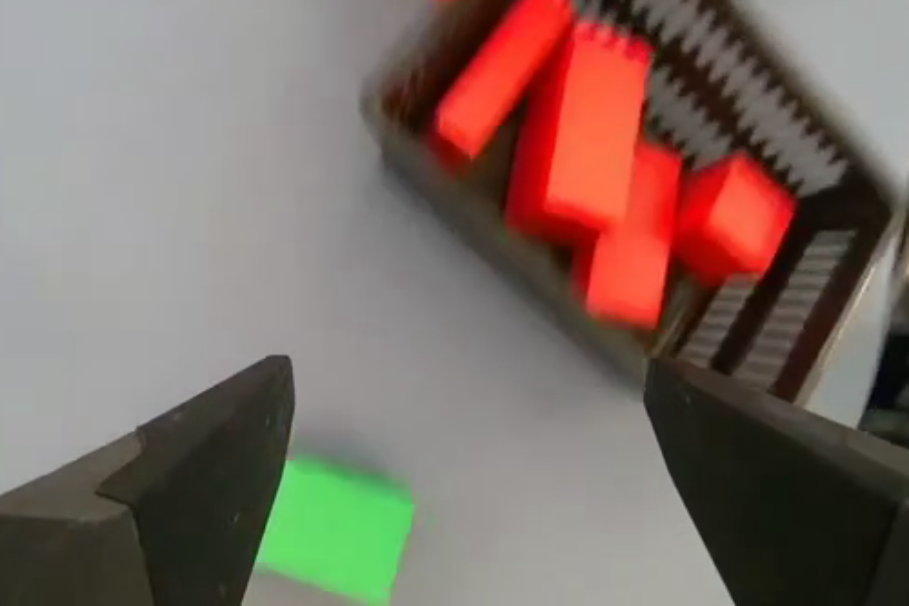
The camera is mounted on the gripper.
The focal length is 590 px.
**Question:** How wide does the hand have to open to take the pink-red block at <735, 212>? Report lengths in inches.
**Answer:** 1.6 inches.

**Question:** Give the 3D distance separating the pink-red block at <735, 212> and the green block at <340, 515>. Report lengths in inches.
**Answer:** 6.5 inches.

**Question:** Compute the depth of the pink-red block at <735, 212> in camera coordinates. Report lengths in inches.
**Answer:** 8.0 inches.

